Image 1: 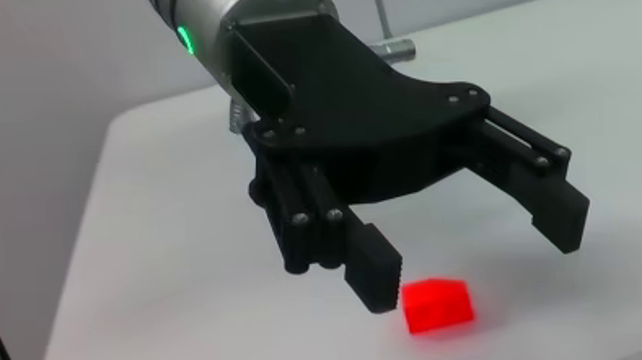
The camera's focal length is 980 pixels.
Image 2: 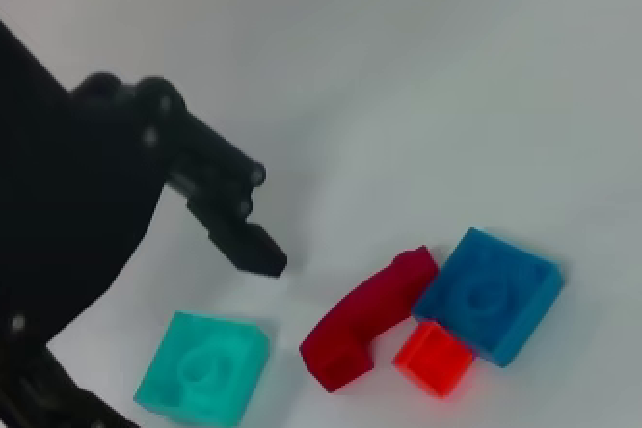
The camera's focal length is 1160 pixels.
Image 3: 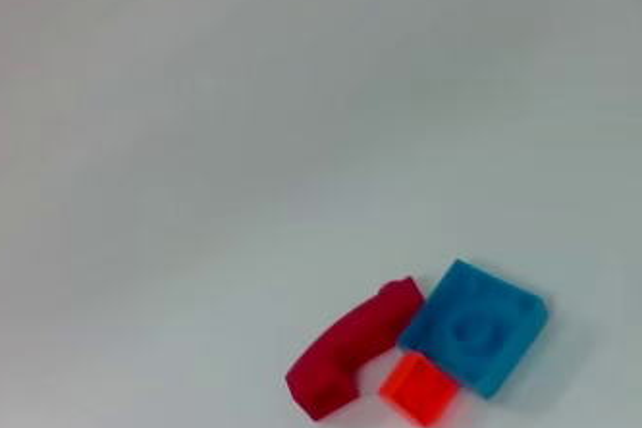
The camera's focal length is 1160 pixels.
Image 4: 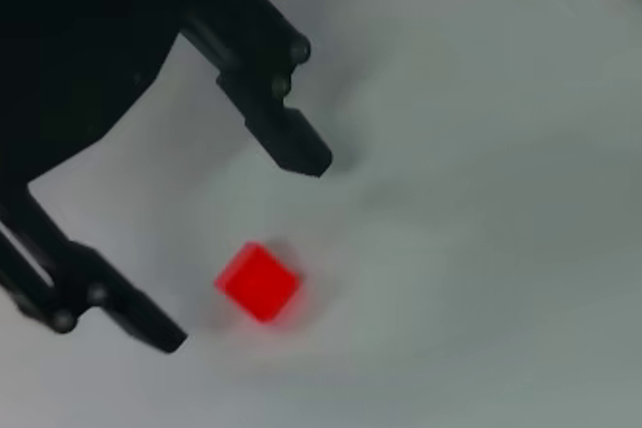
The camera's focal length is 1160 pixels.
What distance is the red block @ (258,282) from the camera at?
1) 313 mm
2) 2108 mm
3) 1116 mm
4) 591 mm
1)
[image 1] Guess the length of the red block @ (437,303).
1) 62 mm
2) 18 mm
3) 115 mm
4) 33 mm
4)
